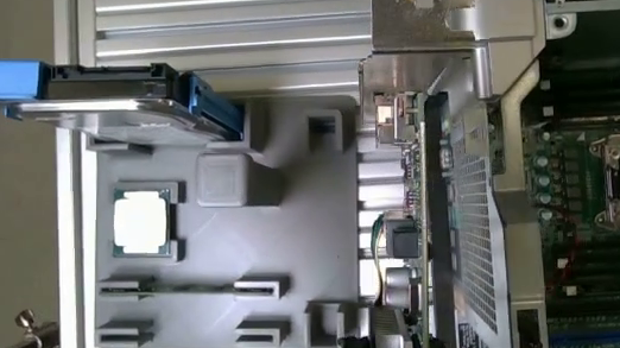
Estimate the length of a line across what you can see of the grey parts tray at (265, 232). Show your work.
Real size: about 21.6 cm
Edge pixels: (97, 223), (356, 223)
Apparent size = 356 - 97 = 259 px
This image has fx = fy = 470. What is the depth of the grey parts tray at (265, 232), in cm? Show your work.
Depth = focal length * real size / apparent size = 470 * 21.6 / 259 = 39.2 cm
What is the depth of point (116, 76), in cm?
24.2
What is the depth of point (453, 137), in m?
0.330
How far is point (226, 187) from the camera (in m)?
0.247
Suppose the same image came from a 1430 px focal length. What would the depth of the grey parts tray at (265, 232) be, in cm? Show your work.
Depth = focal length * real size / apparent size = 1430 * 21.6 / 259 = 119.3 cm
